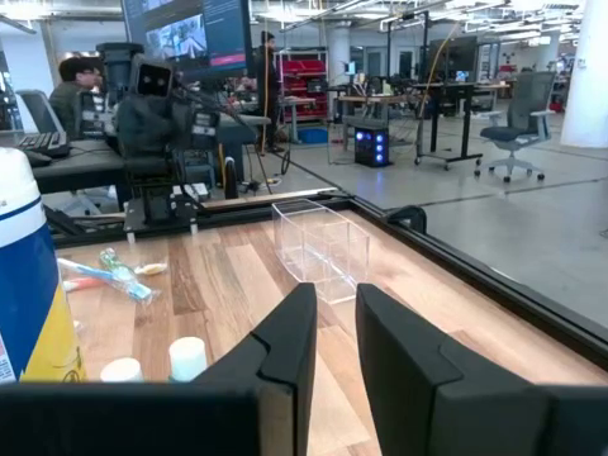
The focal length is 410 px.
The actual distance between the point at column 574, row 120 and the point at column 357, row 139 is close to 2.8 m.
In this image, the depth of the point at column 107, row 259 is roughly 0.6 m.
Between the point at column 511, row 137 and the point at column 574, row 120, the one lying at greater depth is the point at column 574, row 120.
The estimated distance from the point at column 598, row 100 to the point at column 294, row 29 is 3.8 m.
